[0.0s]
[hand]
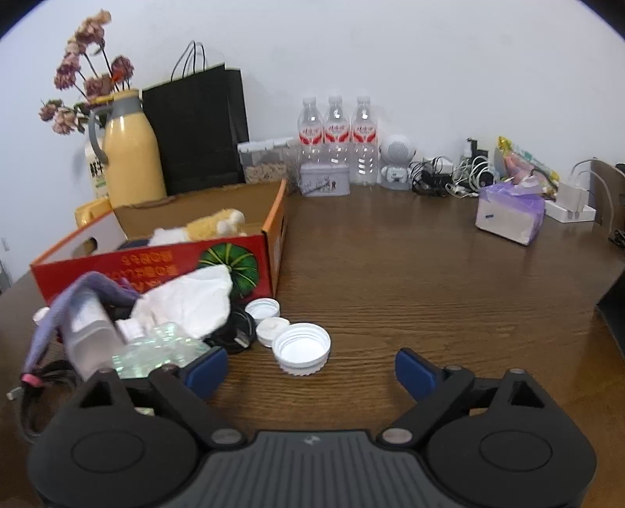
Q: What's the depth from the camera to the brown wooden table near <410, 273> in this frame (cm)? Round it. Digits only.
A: 31
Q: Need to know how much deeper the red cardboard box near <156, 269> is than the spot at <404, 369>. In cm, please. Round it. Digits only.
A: 12
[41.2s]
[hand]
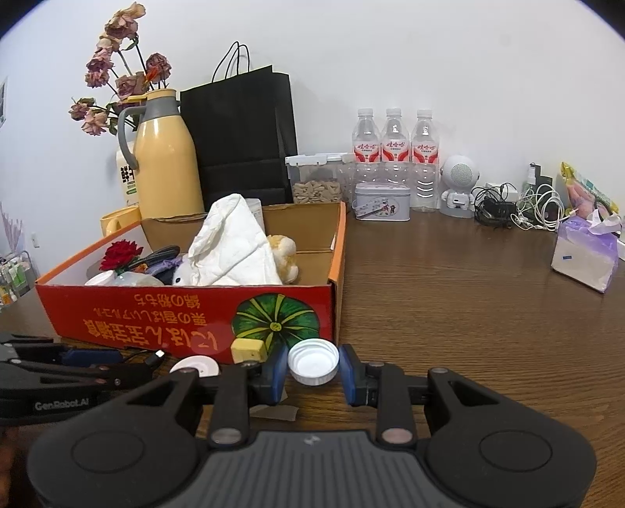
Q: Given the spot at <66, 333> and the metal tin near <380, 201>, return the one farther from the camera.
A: metal tin near <380, 201>
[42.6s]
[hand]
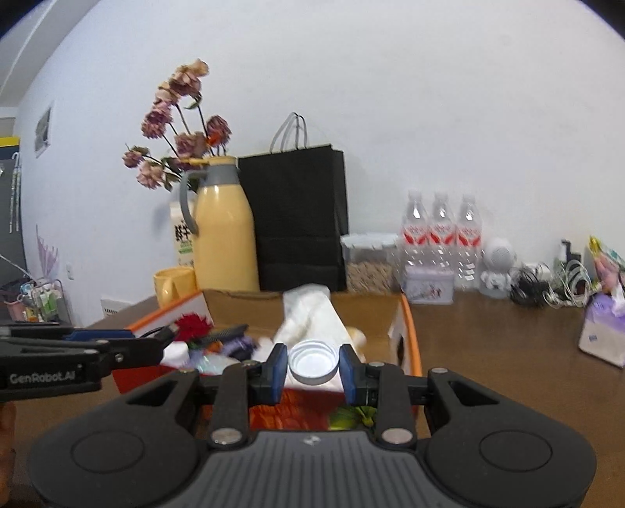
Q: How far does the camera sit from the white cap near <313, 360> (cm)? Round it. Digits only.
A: 14
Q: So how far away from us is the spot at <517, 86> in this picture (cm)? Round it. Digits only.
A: 45
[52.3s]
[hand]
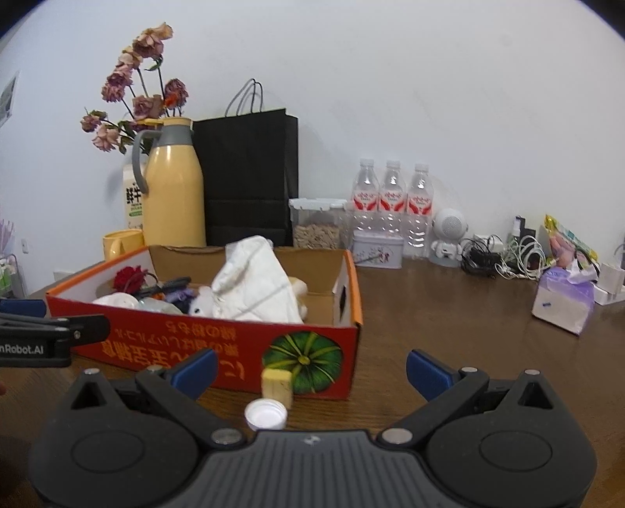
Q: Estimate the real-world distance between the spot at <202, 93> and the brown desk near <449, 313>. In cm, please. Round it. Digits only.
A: 80
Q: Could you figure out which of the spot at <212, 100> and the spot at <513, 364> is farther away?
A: spot at <212, 100>
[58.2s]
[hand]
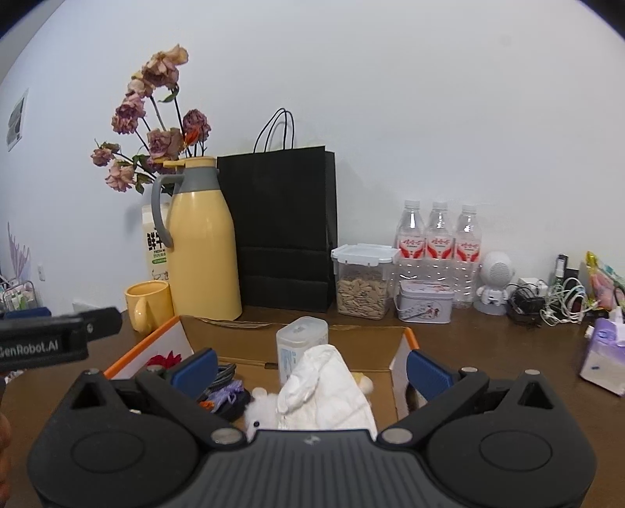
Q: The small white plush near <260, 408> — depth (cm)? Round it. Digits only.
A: 25
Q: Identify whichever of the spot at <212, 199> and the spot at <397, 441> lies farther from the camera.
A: spot at <212, 199>
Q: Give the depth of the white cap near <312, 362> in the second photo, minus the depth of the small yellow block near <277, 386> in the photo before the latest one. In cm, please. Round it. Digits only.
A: -7
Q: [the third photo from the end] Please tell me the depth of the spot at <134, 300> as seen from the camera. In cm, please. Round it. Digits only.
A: 107
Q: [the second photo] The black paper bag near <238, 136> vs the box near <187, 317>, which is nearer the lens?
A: box
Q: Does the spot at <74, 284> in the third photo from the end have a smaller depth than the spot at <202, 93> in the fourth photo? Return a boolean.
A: False
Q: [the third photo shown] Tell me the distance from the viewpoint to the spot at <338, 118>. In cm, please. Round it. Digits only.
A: 63
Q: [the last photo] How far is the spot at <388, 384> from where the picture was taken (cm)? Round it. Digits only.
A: 35
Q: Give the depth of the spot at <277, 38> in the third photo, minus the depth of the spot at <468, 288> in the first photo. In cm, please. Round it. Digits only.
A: 33
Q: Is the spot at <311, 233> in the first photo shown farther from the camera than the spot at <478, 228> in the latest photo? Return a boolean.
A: False
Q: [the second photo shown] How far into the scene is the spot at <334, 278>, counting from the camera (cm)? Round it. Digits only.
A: 17
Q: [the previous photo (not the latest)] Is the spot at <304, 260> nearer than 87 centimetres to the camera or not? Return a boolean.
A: True
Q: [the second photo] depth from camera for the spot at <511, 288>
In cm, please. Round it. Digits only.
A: 28
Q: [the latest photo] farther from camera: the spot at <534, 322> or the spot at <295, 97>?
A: spot at <295, 97>
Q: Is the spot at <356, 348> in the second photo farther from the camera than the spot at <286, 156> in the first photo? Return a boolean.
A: False
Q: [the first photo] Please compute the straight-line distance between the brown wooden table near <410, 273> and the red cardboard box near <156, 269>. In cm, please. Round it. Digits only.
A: 26
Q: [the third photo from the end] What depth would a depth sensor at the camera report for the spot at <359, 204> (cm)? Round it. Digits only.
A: 68
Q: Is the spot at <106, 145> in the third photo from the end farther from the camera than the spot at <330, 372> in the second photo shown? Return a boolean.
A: True
